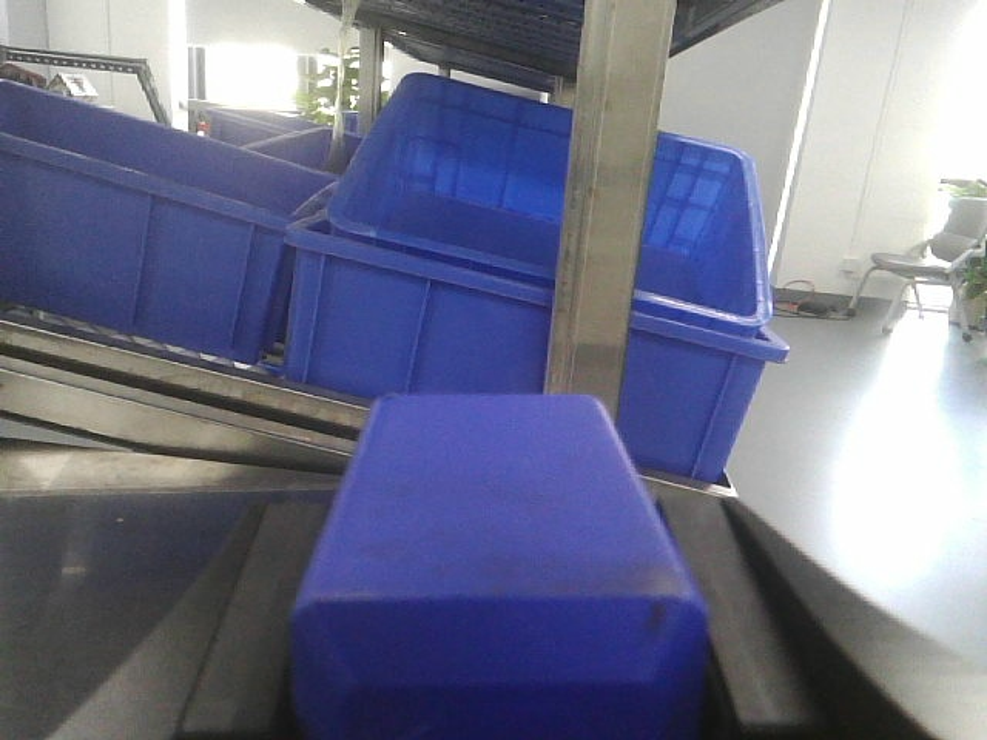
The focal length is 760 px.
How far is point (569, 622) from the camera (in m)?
0.071
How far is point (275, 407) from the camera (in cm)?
70.7
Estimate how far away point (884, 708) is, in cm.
6.4
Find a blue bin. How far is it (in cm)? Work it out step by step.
Position in the image: (498, 592)
Opposite edges: (309, 568), (685, 568)
Apparent span = 685 − 309 = 376 px
True span ≈ 3.7 cm
Depth = focal length × true span ÷ apparent span = 760 × 3.7 ÷ 376 = 7.5 cm
